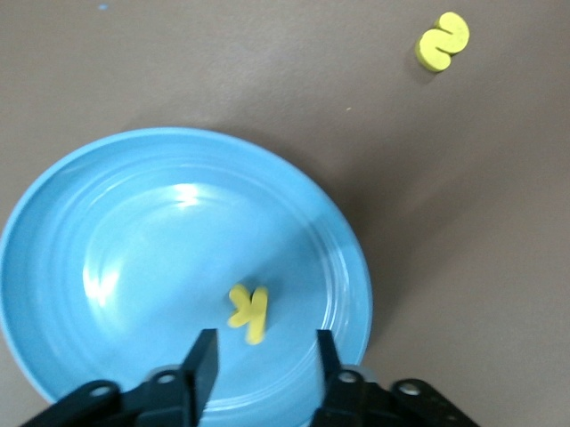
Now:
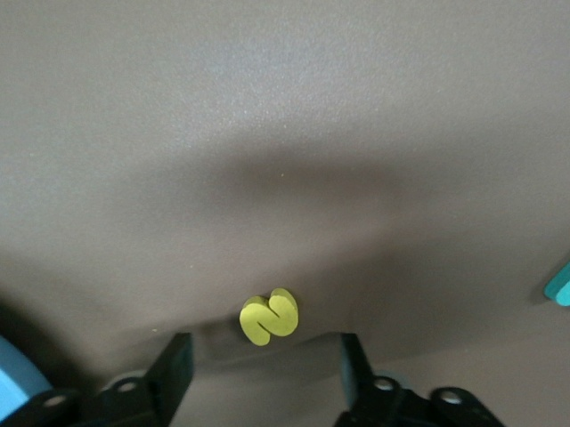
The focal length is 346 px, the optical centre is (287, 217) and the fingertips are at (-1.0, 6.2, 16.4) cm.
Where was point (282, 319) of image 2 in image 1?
[456, 34]
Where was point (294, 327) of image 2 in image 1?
[467, 37]
